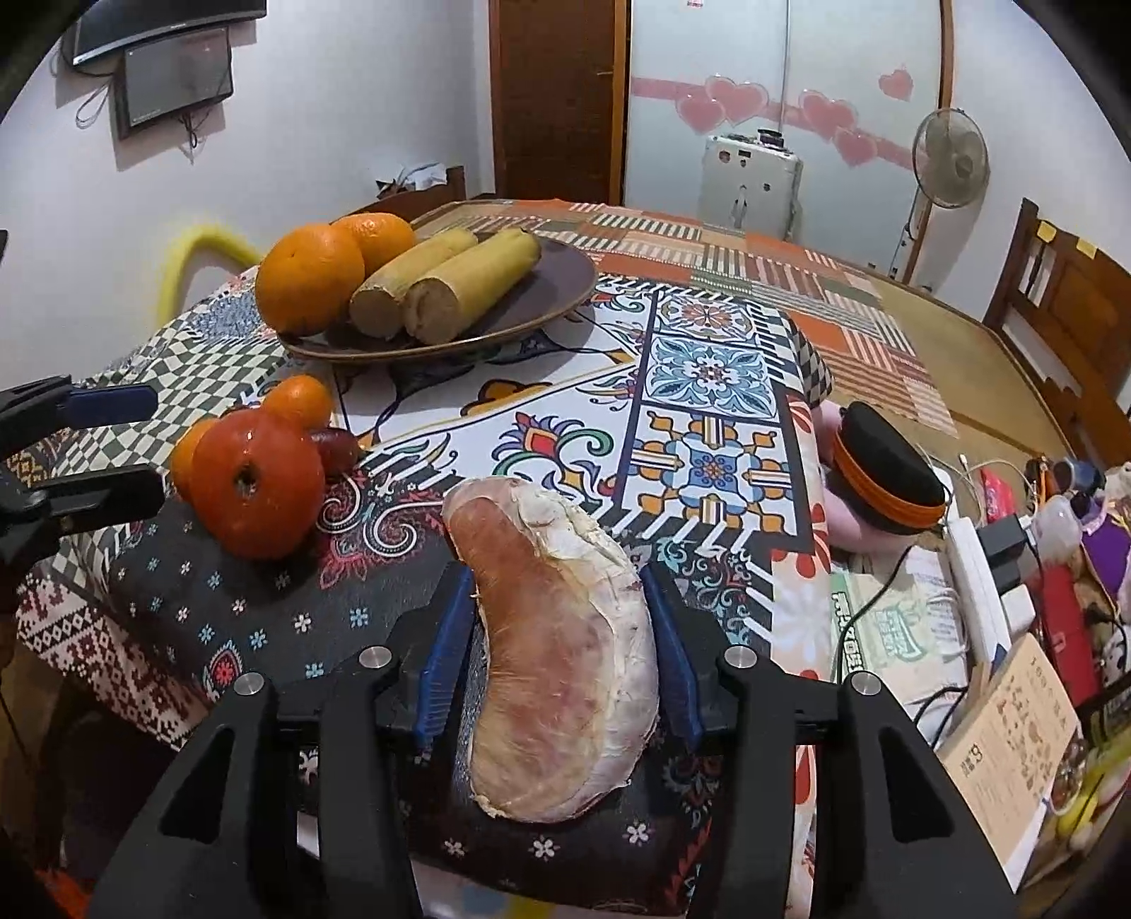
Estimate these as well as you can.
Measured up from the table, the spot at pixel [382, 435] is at 0 mm.
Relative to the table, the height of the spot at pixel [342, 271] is 51 mm.
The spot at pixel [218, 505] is 35 mm above the table.
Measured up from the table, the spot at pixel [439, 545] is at 0 mm.
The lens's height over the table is 116 mm.
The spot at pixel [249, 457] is 43 mm above the table.
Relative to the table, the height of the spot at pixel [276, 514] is 28 mm.
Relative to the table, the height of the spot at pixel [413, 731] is 42 mm.
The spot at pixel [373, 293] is 38 mm above the table.
